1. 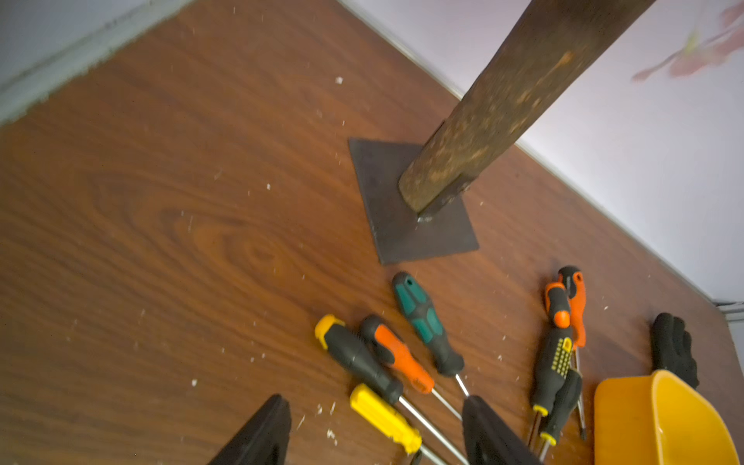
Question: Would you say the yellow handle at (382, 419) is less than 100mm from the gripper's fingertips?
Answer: no

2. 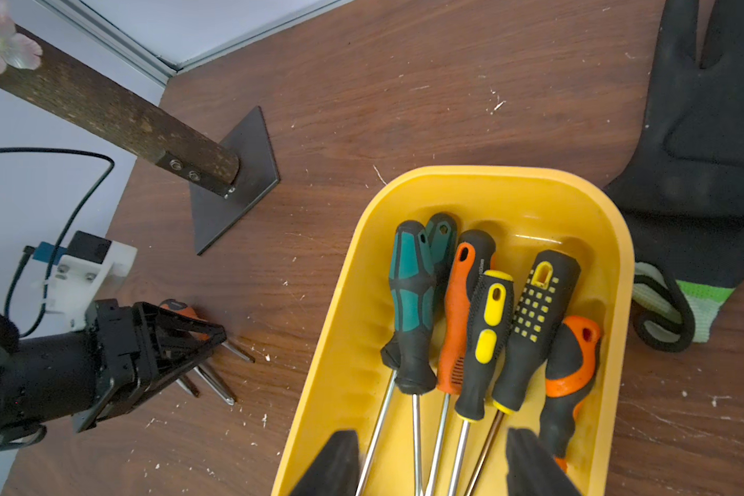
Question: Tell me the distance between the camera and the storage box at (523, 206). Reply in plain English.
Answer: Somewhere near 220mm.

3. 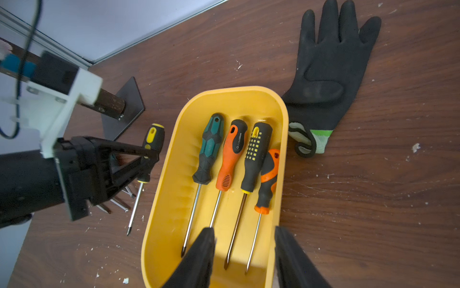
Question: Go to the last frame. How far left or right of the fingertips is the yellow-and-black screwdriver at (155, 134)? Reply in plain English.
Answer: I'd say 133mm left.

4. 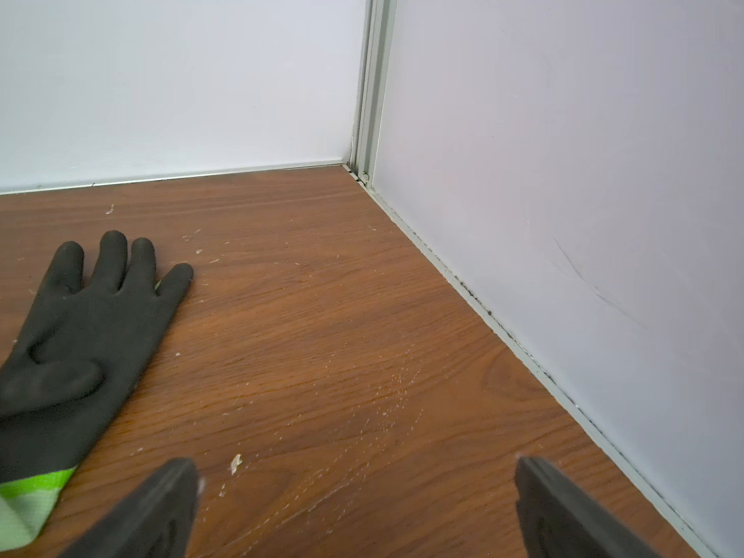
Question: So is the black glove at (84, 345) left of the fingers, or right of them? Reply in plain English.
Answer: I'd say left.

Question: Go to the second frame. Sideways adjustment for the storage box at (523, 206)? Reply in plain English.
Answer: Something like 60mm right.

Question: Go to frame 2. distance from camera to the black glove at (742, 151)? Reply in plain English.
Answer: It's about 198mm away.

